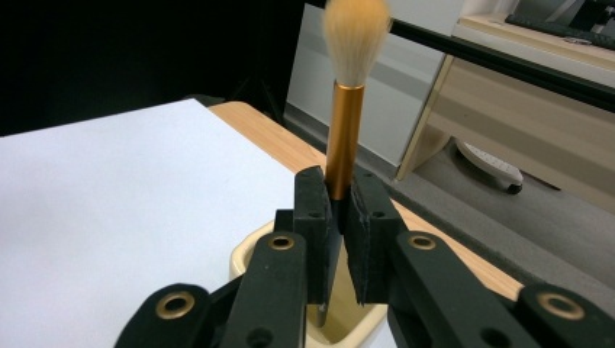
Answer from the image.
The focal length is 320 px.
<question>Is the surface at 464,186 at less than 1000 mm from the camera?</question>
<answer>No.</answer>
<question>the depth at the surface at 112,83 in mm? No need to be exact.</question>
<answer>1003</answer>
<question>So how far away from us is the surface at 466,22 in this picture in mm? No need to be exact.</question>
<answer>1104</answer>
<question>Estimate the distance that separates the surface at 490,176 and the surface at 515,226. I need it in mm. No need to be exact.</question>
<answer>397</answer>
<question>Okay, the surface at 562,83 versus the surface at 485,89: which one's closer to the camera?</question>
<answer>surface at 562,83</answer>
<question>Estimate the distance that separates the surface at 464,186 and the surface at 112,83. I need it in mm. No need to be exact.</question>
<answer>1595</answer>
